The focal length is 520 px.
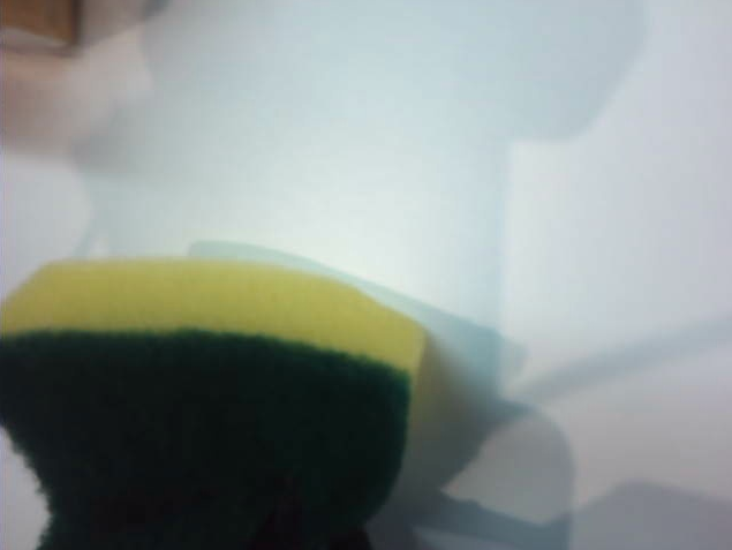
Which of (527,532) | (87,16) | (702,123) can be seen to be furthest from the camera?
(87,16)

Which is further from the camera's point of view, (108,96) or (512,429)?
(108,96)

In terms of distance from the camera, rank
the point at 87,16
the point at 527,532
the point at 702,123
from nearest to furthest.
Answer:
the point at 702,123, the point at 527,532, the point at 87,16

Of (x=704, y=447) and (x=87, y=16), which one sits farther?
(x=87, y=16)

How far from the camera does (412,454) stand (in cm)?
9.3

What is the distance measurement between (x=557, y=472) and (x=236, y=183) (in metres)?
0.07

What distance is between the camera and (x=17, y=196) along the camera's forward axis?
0.422 feet

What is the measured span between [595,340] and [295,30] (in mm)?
69

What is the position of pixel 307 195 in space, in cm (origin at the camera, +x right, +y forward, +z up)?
(-1.0, 9.3, 1.4)

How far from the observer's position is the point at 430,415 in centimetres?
9.1

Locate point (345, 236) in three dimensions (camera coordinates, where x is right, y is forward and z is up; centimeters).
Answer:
(-0.4, 9.1, 0.7)

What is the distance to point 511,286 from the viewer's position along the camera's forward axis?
0.08 meters

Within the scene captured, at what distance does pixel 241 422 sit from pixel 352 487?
0.02 meters

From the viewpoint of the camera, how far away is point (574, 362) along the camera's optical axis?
7.8 centimetres

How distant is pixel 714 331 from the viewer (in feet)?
0.23

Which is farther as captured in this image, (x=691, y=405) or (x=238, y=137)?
(x=238, y=137)

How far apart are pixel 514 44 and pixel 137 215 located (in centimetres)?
8.2

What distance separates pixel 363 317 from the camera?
0.09 meters

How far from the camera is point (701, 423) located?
7.3 centimetres

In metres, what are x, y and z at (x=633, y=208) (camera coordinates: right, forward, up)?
(0.036, 0.071, 0.009)

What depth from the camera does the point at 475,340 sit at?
8.5cm
